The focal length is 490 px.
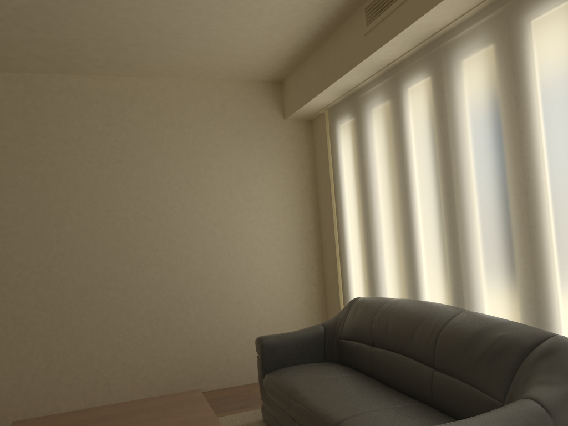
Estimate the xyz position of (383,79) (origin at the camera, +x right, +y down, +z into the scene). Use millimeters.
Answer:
(763, -1032, 3789)

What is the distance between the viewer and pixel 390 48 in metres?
3.30

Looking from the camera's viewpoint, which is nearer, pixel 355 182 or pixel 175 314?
pixel 355 182

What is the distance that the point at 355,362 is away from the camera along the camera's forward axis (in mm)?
3496

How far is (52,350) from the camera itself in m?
4.24

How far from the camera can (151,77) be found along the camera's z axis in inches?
184

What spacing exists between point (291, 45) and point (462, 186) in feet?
6.51

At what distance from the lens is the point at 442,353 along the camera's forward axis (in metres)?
2.60

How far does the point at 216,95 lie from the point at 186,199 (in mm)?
1090

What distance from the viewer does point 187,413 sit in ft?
8.75

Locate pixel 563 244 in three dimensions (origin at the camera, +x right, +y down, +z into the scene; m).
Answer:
(1.34, 0.15, 2.36)

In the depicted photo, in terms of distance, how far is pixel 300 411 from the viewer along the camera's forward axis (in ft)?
9.45

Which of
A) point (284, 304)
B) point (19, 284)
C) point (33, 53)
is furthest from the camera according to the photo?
point (284, 304)

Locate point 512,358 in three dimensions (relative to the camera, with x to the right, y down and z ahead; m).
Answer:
(1.04, 0.66, 2.24)

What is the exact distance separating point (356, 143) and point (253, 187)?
1207mm

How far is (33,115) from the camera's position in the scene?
170 inches

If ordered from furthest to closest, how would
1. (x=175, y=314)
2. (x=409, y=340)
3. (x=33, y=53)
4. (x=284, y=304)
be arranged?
1. (x=284, y=304)
2. (x=175, y=314)
3. (x=33, y=53)
4. (x=409, y=340)

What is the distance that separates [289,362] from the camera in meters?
3.73

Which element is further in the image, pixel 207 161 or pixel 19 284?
pixel 207 161

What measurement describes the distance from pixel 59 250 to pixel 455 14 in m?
3.62

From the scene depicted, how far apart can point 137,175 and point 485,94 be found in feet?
10.1

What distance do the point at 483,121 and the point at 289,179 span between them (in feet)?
8.23

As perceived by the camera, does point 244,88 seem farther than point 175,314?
Yes
